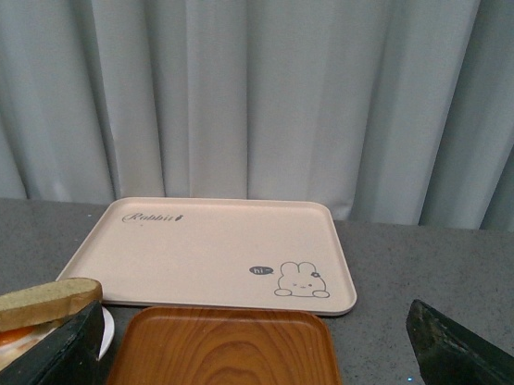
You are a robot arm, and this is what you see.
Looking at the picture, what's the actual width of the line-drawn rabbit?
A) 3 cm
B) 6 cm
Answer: B
